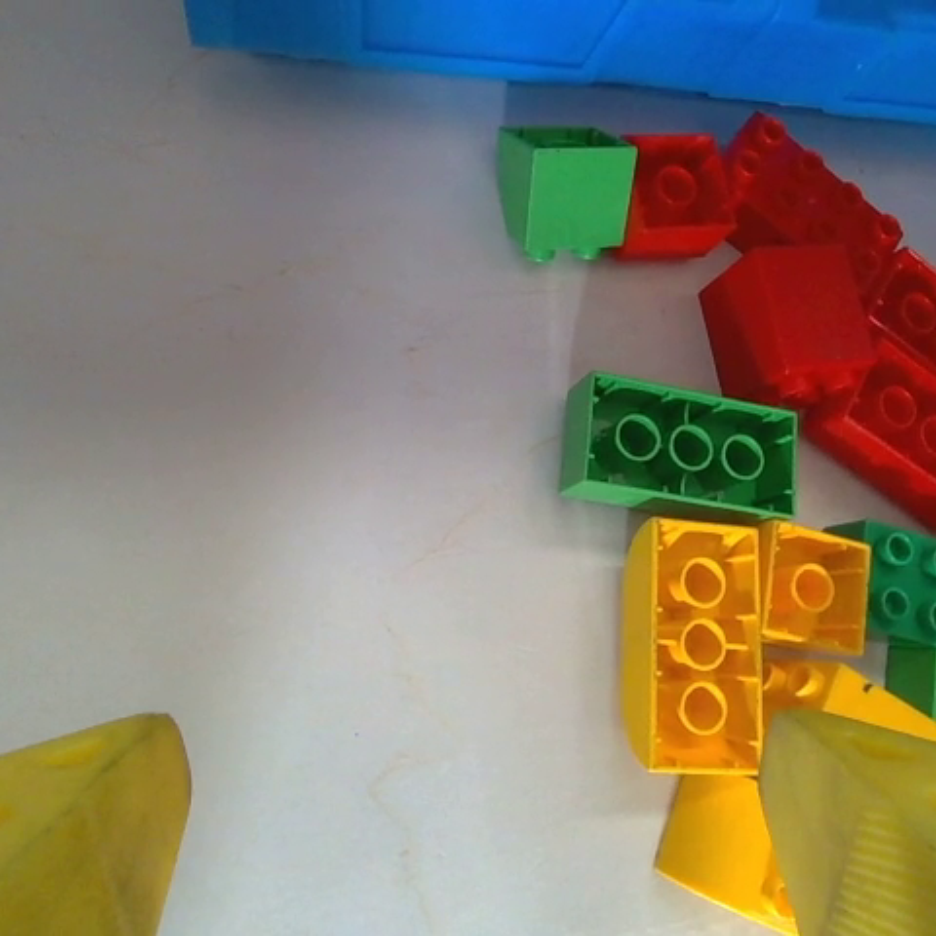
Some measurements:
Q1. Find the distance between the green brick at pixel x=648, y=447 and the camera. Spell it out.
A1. two hundred eleven millimetres

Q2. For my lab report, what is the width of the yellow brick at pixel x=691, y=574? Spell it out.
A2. thirty-five millimetres

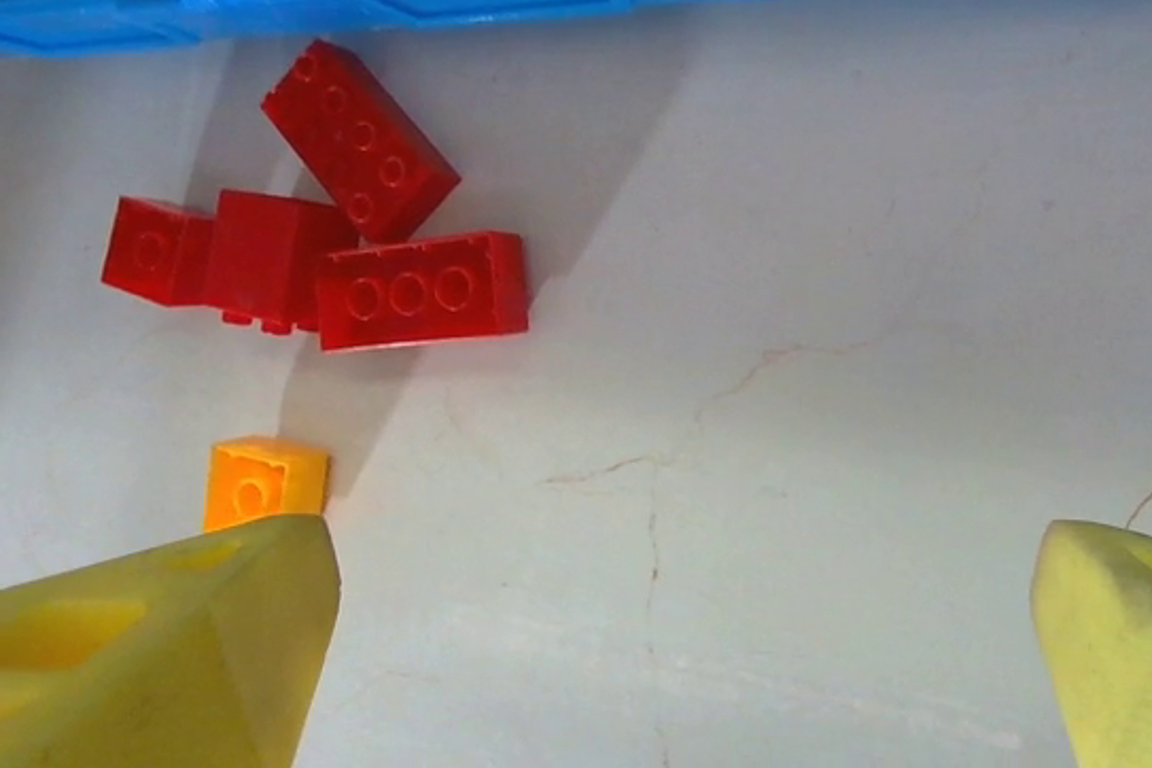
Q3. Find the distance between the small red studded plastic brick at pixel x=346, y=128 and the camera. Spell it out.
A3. two hundred sixty-five millimetres

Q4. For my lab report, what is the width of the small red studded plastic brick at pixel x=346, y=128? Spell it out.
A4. thirty-five millimetres

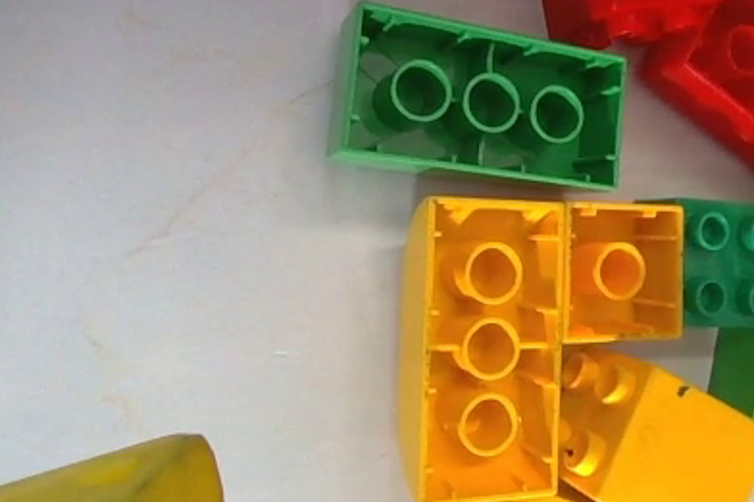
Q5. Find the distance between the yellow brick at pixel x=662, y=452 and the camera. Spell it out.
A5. one hundred sixty-five millimetres

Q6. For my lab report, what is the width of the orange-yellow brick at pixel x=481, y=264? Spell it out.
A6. thirty-four millimetres

